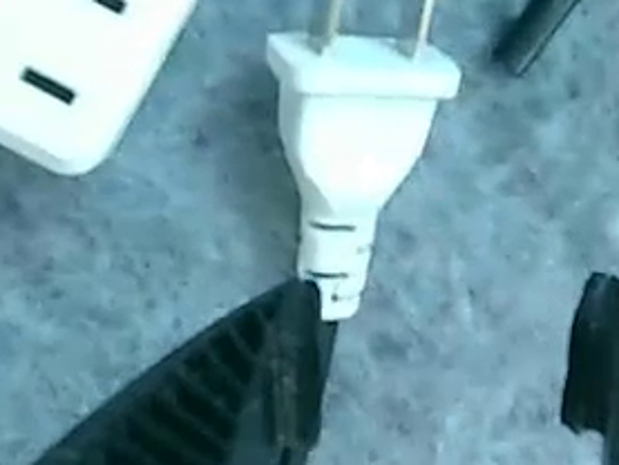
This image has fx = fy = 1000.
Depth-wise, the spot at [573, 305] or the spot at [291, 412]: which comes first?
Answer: Going with the spot at [291, 412].
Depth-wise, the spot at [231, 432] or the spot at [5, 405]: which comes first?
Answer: Going with the spot at [231, 432].
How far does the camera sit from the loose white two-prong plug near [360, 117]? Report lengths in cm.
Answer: Looks like 12.7 centimeters.
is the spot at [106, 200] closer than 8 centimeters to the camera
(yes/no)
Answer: no
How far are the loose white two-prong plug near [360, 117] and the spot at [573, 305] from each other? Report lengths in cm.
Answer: Best guess: 4.5 centimeters.
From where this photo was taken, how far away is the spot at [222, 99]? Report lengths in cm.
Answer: The spot at [222, 99] sits about 13.8 centimeters away.
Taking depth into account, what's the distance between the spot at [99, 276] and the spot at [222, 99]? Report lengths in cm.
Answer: Around 3.0 centimeters, point to point.
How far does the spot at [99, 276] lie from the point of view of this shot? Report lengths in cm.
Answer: Depth: 14.5 centimeters.
